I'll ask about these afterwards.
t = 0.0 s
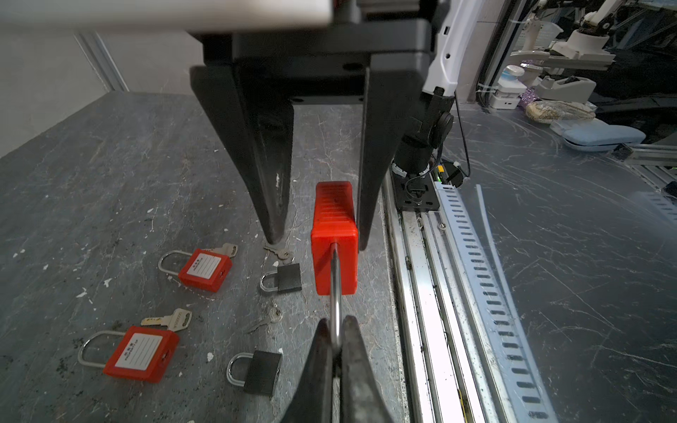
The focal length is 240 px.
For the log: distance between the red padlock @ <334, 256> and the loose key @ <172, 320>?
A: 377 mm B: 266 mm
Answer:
B
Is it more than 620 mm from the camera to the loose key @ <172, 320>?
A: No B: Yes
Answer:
A
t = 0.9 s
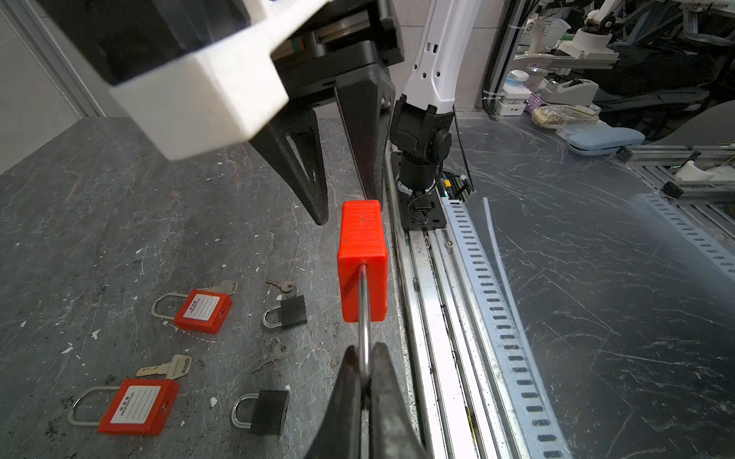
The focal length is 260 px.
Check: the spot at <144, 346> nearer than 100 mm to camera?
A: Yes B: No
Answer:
B
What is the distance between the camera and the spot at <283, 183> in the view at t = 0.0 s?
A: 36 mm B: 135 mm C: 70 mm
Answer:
B
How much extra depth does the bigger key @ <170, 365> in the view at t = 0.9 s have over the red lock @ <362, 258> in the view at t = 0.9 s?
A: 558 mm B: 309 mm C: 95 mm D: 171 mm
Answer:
D
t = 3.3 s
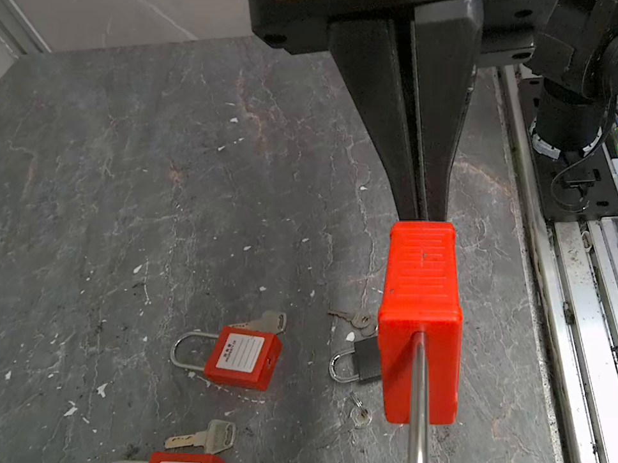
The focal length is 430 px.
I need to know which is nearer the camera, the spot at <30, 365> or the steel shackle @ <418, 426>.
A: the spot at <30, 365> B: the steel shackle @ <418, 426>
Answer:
B
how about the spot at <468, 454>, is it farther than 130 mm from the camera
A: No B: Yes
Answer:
B
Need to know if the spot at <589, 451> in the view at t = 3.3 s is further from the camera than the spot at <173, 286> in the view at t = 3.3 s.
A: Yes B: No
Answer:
B
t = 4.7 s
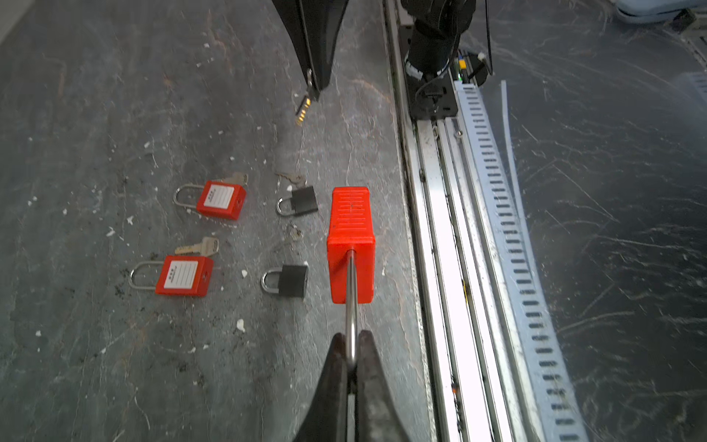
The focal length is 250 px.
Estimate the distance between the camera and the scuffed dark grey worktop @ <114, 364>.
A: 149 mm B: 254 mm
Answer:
B
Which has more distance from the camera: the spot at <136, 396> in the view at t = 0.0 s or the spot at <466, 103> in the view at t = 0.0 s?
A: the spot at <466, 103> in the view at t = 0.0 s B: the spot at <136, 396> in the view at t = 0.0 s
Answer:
A
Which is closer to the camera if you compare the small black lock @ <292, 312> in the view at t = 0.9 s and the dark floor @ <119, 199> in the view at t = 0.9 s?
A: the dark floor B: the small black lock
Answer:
B
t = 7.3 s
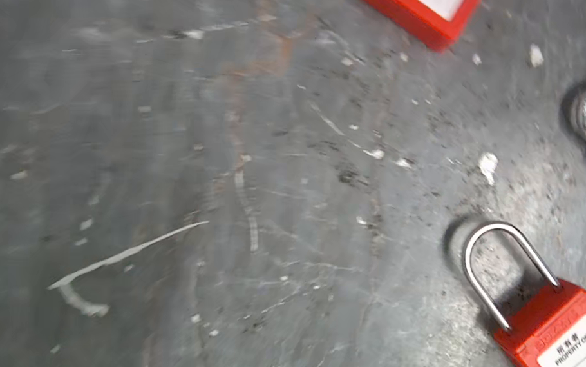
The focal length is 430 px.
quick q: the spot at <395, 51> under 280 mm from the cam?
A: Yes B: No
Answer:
A
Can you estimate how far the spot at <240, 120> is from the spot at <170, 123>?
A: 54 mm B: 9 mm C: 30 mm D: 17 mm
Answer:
C
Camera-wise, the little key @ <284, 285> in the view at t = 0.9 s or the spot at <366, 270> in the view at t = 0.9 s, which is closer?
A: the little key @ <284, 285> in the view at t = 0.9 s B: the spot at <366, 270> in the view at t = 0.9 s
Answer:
B
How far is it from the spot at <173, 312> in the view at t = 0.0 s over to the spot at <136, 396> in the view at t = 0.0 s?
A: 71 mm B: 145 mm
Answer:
A
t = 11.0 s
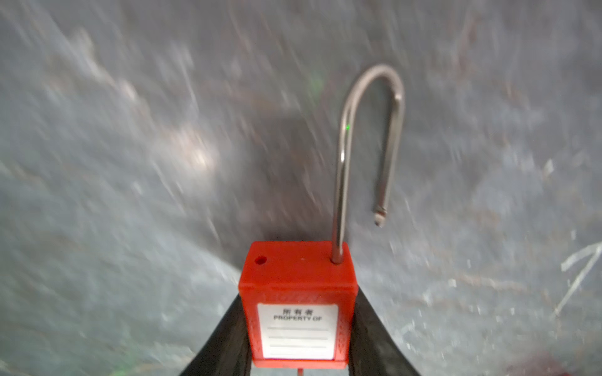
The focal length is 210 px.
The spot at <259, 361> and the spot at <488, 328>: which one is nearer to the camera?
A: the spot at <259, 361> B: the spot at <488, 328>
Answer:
A
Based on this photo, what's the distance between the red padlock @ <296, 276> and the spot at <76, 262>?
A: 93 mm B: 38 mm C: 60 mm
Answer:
A
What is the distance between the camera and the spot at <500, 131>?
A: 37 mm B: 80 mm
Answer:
B
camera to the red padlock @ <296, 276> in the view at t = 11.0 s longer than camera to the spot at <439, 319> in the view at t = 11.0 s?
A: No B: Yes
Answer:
A
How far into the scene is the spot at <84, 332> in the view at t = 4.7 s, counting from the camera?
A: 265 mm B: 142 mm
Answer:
A
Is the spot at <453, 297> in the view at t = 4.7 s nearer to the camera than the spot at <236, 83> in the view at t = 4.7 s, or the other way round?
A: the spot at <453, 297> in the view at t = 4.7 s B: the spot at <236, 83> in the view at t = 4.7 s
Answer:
A
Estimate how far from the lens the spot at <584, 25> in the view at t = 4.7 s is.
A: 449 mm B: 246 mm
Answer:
A
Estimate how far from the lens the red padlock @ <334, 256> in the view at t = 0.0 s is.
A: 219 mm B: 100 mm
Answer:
B
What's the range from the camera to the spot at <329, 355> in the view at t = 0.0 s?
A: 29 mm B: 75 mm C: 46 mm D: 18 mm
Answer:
B
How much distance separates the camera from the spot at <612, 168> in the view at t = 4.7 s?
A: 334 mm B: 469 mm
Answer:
A
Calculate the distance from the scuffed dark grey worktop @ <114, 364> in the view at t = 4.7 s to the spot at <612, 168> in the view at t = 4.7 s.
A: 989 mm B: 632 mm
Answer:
B
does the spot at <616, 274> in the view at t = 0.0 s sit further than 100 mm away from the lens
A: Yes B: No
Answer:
A
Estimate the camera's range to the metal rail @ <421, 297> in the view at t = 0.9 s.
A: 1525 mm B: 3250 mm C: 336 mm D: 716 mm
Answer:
C
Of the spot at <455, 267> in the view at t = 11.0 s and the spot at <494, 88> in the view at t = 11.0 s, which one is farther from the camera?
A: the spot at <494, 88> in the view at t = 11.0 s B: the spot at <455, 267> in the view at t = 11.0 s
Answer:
B
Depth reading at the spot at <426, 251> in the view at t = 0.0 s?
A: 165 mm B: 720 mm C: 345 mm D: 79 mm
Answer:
C
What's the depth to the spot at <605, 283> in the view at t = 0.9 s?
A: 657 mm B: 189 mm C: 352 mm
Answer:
C
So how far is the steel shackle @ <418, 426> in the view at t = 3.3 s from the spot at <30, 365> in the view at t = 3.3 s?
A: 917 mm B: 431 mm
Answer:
B
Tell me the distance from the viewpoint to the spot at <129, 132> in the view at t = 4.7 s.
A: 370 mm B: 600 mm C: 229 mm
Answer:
A
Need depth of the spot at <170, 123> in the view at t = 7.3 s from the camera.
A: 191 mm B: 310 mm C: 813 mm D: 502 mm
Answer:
A
